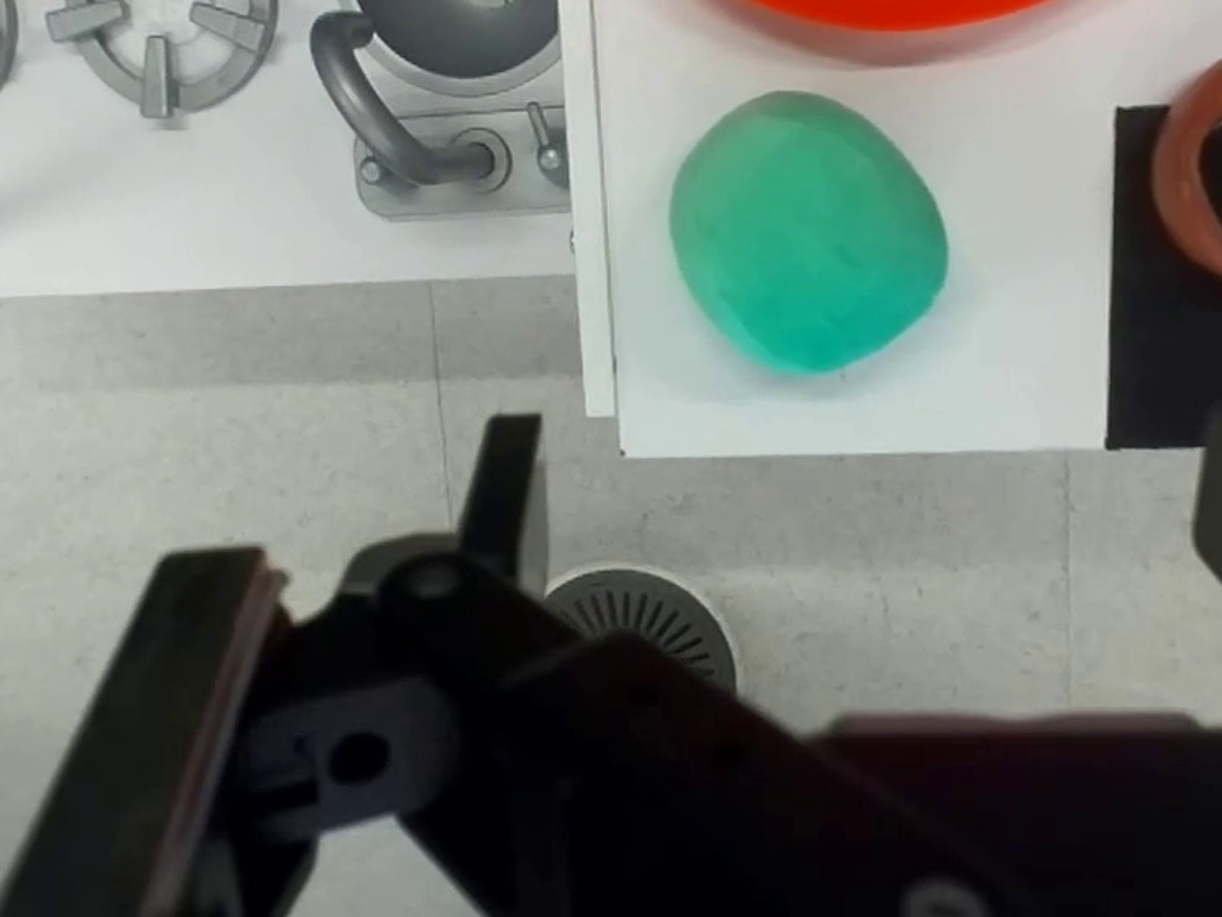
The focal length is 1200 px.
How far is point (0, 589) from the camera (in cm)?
129.4
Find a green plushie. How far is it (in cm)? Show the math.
Location: (803, 212)
Edge pixels: (717, 124), (890, 341)
Apparent span = sqrt((890 - 717)**2 + (341 - 124)**2) = 278 px
Actual span ~ 6.4 cm
Distance from the camera = focal length * actual span / apparent span = 1200 * 6.4 / 278 = 27.6 cm
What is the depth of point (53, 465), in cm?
126.3
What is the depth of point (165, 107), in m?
0.711
